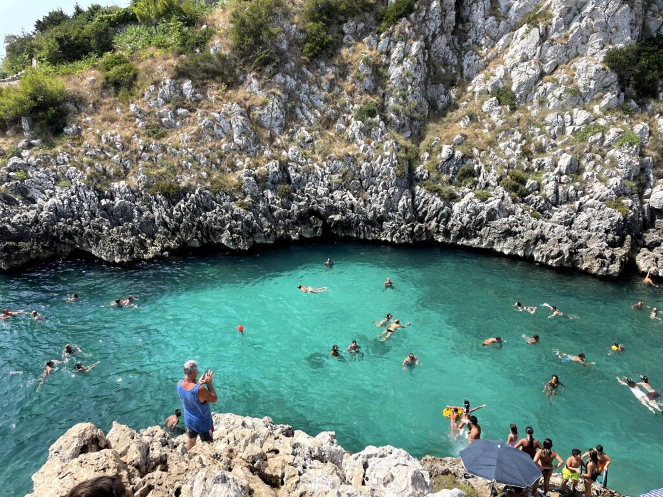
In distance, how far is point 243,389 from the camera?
747 inches

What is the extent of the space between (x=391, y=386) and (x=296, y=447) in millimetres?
10366

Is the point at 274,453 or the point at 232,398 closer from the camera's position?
the point at 274,453

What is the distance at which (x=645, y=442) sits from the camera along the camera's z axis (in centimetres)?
1573

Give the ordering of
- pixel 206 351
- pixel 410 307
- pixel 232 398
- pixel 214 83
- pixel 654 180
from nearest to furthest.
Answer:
pixel 232 398
pixel 206 351
pixel 410 307
pixel 654 180
pixel 214 83

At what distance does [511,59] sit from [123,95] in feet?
151

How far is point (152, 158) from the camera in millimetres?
37031

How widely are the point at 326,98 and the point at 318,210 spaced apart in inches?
606

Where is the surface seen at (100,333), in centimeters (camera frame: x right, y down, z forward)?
(-1525, 561, 2328)

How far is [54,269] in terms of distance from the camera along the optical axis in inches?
1252

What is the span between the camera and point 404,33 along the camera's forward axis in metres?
44.3

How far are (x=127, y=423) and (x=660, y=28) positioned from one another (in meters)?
59.2

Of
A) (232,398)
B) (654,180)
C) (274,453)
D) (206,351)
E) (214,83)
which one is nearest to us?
(274,453)

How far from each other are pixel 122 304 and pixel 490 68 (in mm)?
47759

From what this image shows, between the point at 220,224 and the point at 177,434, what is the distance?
2272 cm

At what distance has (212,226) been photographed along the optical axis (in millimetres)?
35406

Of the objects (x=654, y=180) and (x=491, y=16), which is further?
(x=491, y=16)

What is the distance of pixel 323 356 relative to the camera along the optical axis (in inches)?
843

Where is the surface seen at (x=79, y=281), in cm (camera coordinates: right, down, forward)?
(-2126, 281, 2980)

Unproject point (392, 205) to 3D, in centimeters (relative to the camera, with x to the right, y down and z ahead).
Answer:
(662, -466, 3822)

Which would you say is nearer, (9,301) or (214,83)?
(9,301)

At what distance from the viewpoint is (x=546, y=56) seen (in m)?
40.6

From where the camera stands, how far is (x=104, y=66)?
140ft
